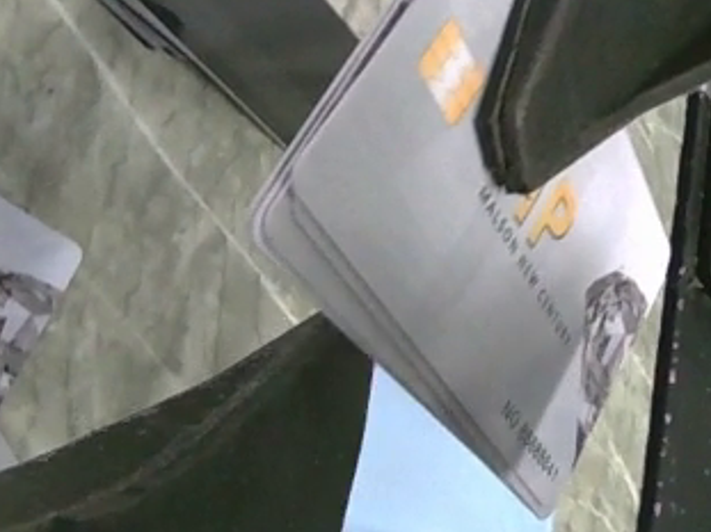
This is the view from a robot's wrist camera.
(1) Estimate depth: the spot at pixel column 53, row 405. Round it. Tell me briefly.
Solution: I'd say 25 cm.
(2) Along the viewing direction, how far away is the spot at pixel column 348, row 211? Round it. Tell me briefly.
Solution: Roughly 11 cm.
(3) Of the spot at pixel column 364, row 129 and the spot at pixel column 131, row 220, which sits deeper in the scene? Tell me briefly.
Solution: My answer is the spot at pixel column 131, row 220.
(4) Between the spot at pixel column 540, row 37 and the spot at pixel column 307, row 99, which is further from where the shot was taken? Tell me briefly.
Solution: The more distant is the spot at pixel column 307, row 99.
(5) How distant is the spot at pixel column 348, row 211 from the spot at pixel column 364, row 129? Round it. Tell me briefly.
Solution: roughly 1 cm
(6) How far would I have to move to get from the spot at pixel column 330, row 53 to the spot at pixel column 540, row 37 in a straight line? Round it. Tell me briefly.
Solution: Looks like 21 cm.
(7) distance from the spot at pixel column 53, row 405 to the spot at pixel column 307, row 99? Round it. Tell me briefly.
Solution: Looks like 12 cm.
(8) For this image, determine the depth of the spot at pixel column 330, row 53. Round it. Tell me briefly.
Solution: 32 cm, roughly.
